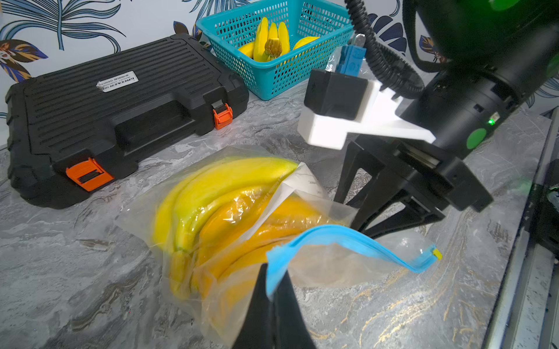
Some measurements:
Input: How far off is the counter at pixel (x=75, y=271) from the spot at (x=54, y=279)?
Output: ~2.3 cm
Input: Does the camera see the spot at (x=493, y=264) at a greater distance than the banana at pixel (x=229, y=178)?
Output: Yep.
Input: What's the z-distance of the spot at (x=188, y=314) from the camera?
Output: I'd say 23.3 cm.
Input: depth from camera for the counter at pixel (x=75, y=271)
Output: Approximately 25.7 cm.
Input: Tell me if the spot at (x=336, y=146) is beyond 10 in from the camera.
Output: Nope.
